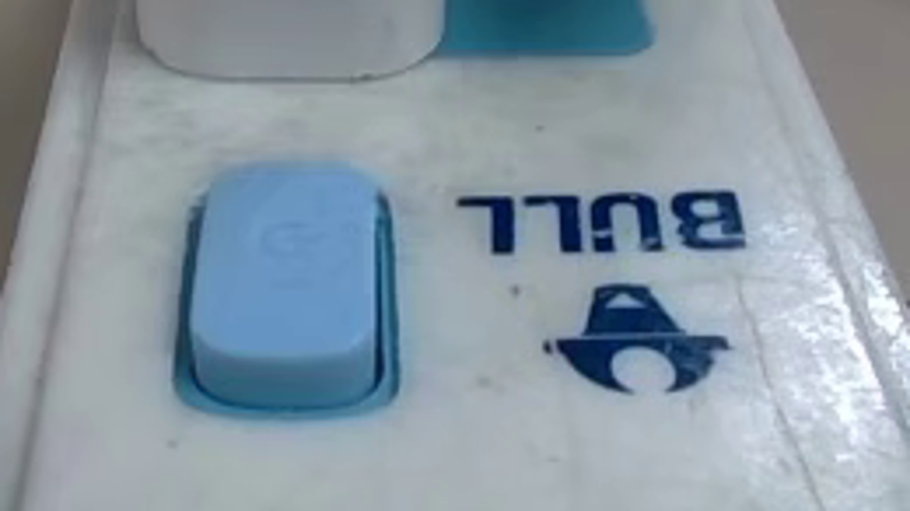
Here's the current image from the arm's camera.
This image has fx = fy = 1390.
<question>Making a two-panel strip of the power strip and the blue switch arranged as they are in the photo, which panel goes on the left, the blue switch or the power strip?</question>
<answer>the blue switch</answer>
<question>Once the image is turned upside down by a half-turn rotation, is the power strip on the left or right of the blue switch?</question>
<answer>left</answer>
